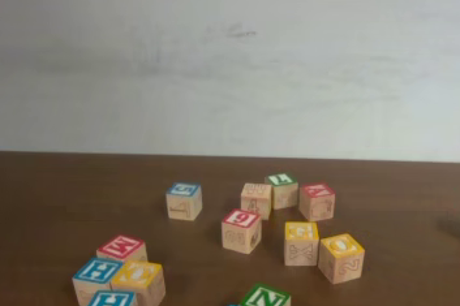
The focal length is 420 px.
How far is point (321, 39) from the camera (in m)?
0.553
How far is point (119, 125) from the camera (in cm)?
60.9
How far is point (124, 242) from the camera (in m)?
0.377
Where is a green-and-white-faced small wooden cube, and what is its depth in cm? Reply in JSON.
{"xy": [267, 302], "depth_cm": 31.5}
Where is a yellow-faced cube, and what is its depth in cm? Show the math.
Position in the image: (340, 251)
Endpoints: (318, 264), (363, 252)
Apparent size = √((363 − 318)² + (264 − 252)²) = 47 px
Actual size ≈ 4.4 cm
Depth = focal length × actual size / apparent size = 420 × 4.4 / 47 = 39.3 cm
